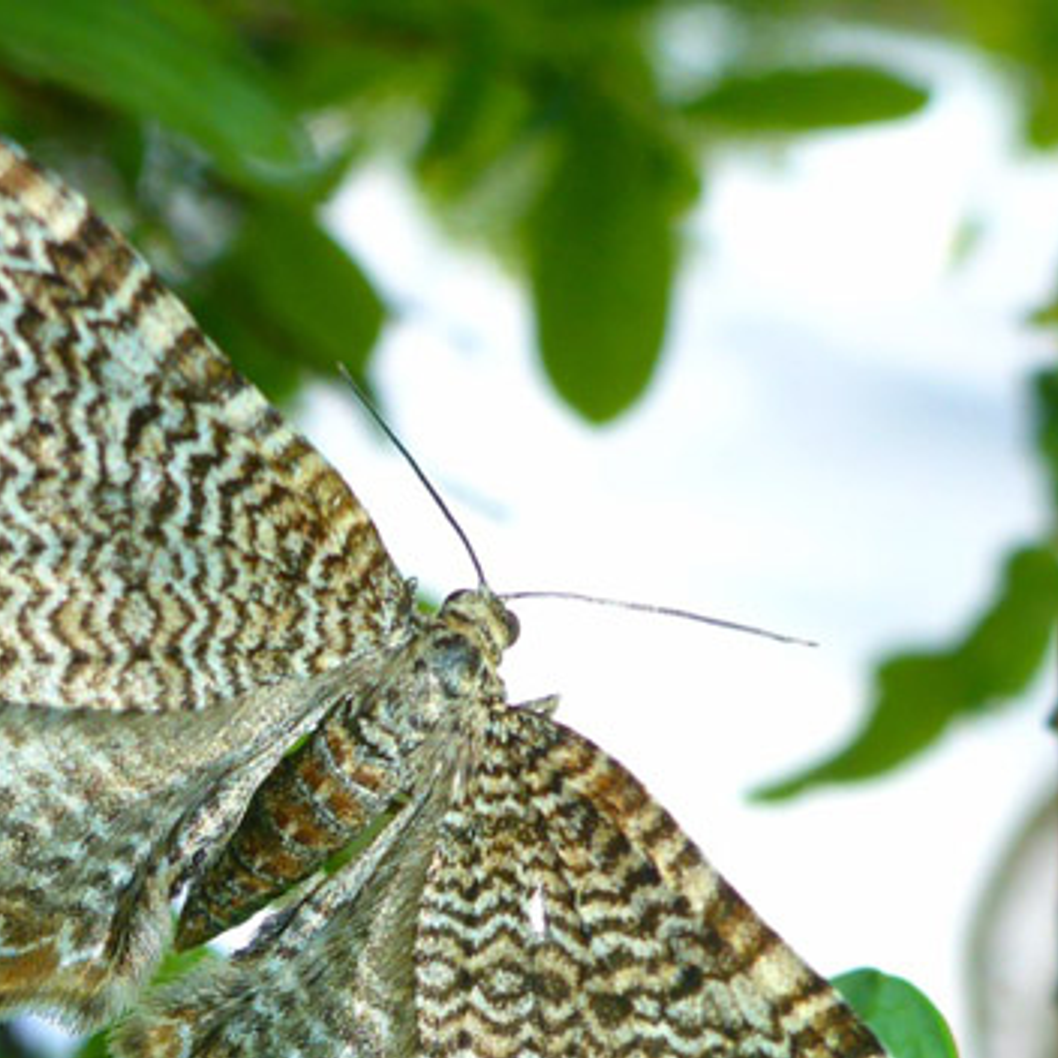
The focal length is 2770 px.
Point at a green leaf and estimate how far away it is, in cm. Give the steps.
Pixel: (605, 259)
Endpoints: (593, 419), (614, 112)
Span in the image = sqrt((614 - 593)**2 + (419 - 112)**2) = 308 px
True span ~ 1.1 cm
Distance from the camera = focal length * true span / span in the image = 2770 * 1.1 / 308 = 9.9 cm
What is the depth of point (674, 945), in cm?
7.1
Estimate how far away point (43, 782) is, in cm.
7.6
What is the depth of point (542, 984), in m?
0.07
